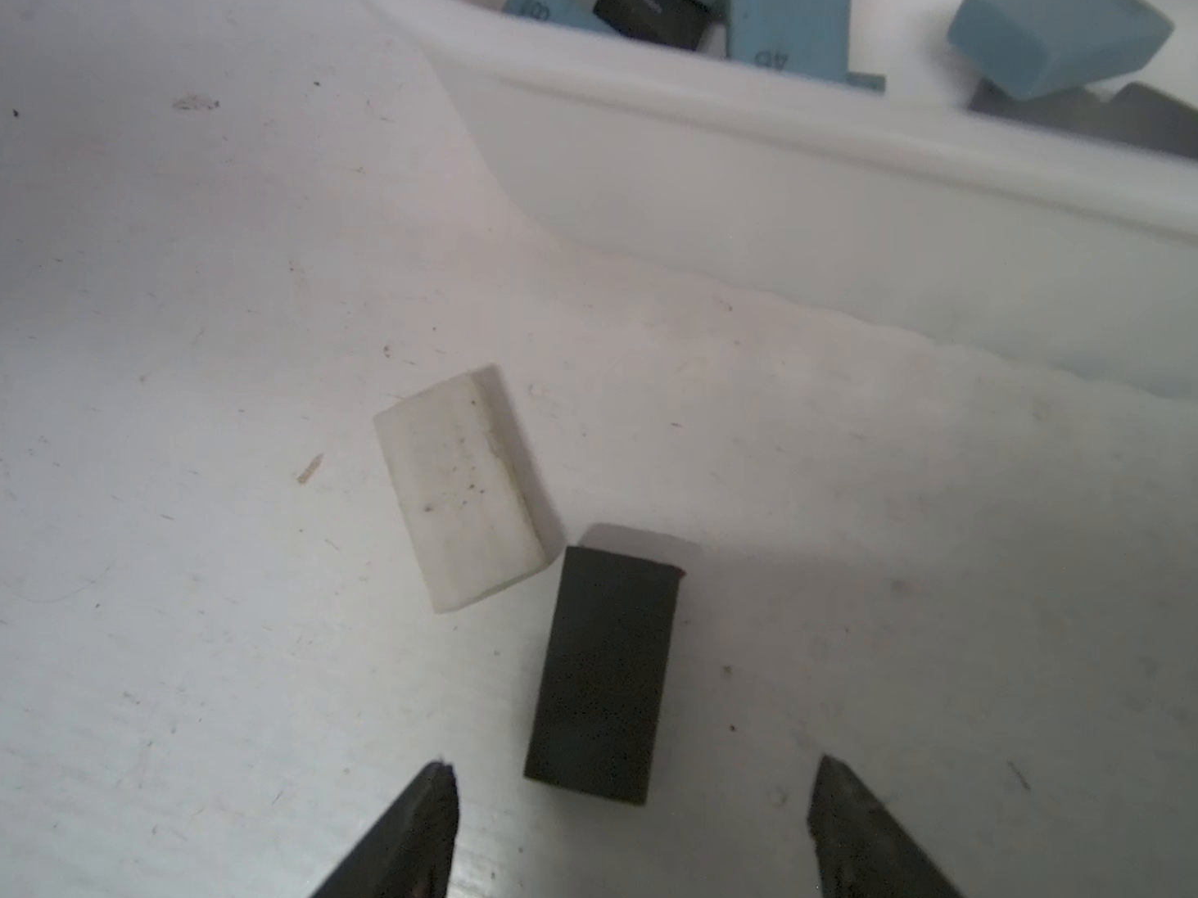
(1) What does the black eraser at 603,674 measure across?
[A] 0.025 metres
[B] 0.036 metres
Solution: [A]
(2) Find the depth of the blue eraser at 1046,42.
[A] 0.015 metres
[B] 0.029 metres
[C] 0.116 metres
[D] 0.058 metres
Solution: [C]
